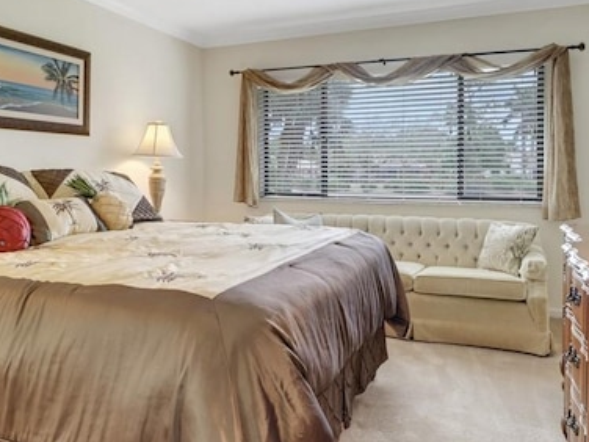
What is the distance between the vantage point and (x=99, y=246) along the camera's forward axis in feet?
7.88

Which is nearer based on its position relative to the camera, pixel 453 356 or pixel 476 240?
pixel 453 356

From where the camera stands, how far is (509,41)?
12.4ft

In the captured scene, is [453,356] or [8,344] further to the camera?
[453,356]

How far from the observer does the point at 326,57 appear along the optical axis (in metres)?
4.48

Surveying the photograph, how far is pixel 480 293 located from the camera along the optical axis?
3295 mm

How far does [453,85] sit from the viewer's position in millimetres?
4047

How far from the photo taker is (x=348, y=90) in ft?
14.7

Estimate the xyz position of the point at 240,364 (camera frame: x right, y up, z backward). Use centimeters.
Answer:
(-15, -39, -134)

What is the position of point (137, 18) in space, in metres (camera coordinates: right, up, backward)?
(-1.39, 1.81, -4.16)

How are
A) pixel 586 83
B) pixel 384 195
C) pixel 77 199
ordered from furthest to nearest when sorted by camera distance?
pixel 384 195, pixel 586 83, pixel 77 199

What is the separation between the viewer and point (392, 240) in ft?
13.4

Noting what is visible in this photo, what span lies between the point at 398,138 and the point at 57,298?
338 cm

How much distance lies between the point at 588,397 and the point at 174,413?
1223 mm

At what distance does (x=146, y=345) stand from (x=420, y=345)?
2457 mm

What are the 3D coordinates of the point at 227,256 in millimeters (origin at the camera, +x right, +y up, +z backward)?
(-291, -151, -2130)

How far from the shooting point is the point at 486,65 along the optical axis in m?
3.81

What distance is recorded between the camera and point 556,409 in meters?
2.43

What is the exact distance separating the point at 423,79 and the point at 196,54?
2.40 m

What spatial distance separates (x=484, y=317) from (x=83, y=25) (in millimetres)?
3722

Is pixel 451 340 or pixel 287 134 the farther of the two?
pixel 287 134

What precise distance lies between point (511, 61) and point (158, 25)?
318 centimetres

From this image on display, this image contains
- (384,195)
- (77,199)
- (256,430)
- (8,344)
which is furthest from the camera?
(384,195)
